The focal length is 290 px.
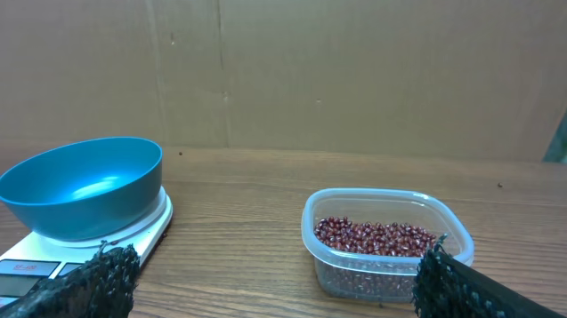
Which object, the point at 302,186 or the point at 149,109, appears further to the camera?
the point at 149,109

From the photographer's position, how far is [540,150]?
0.59 metres

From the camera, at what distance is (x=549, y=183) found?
514 millimetres

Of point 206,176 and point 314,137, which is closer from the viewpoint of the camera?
point 206,176

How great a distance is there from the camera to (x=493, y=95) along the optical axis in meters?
0.55

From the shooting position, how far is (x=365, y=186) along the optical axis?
1.629 ft

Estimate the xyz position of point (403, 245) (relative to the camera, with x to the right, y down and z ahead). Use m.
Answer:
(0.130, 0.094, 0.313)

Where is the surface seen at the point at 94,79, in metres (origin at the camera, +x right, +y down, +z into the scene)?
(-0.402, -0.170, 0.606)

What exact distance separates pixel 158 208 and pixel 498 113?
24.78 inches

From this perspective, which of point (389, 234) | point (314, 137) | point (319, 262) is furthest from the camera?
point (314, 137)

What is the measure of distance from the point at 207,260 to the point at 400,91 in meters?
0.46

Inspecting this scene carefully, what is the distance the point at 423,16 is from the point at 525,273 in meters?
0.42

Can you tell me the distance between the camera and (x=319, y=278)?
293 millimetres

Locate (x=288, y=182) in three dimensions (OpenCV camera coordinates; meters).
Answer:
(0.009, 0.041, 0.506)

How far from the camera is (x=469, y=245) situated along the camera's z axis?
26.0 centimetres

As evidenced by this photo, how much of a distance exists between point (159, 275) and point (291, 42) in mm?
442

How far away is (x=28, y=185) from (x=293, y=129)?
43.7 centimetres

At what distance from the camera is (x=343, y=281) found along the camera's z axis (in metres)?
0.27

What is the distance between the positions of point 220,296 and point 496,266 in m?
0.31

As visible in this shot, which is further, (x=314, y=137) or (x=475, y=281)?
(x=314, y=137)

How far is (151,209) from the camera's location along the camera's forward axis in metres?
0.36

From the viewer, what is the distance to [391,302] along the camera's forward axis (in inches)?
11.33

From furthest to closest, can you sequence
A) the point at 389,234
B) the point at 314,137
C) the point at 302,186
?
the point at 314,137 > the point at 302,186 > the point at 389,234
